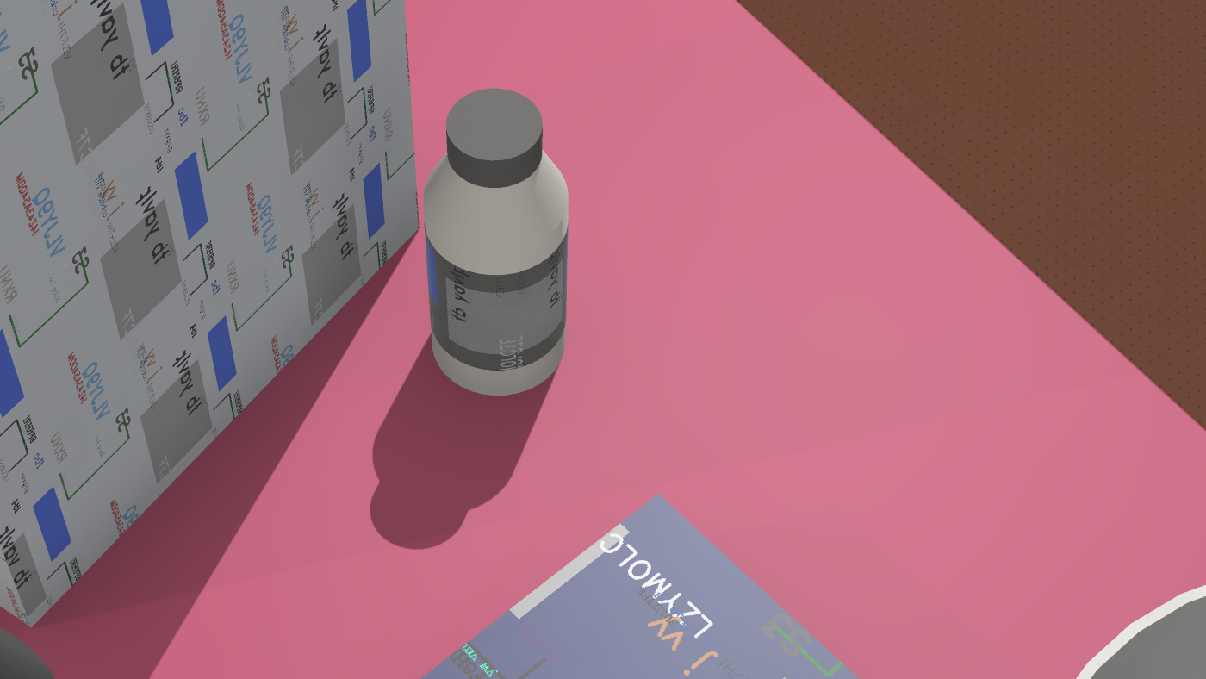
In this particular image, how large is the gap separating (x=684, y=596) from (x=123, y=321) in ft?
0.62

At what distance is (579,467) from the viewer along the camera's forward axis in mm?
744

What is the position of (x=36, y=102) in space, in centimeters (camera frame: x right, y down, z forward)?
(-14.6, -6.1, 56.9)

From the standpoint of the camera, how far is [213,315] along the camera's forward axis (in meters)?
0.70

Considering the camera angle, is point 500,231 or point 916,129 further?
point 916,129

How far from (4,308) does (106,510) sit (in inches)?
4.80

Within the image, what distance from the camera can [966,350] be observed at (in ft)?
2.55

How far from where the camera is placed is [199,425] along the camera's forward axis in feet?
2.40

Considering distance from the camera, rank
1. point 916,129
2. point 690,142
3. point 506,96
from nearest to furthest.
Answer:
point 506,96 → point 690,142 → point 916,129

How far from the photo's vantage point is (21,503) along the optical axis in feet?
2.17

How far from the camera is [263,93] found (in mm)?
663

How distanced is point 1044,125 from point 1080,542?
121.6 cm

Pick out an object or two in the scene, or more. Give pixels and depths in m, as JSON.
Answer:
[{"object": "bottle", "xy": [496, 247], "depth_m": 0.697}]

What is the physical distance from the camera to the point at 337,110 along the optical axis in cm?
70.8

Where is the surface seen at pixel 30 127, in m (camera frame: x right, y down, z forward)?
(-0.149, -0.055, 0.572)

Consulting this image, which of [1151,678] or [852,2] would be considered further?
[852,2]

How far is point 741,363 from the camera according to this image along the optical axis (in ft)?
2.53

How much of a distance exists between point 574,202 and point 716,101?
0.246 feet
